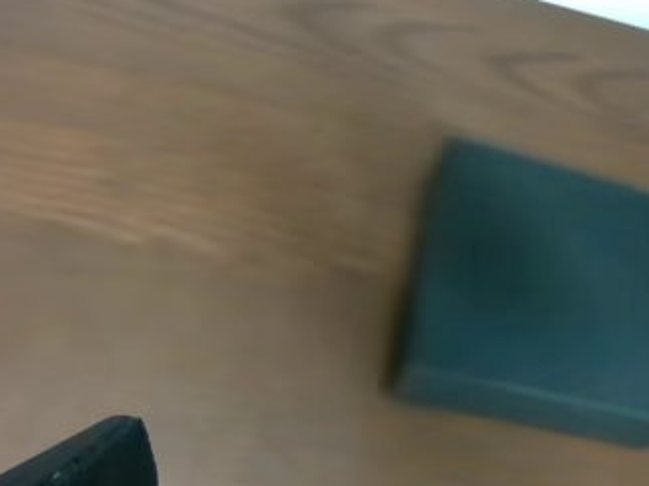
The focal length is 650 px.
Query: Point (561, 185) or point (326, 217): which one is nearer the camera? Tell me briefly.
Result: Point (561, 185), I think.
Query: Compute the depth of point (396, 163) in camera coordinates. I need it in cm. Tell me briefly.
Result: 56.0 centimeters from the camera.
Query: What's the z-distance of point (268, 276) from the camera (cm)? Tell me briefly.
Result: Close to 50.7 centimeters.
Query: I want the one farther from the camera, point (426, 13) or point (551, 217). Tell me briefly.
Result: Farther: point (426, 13)
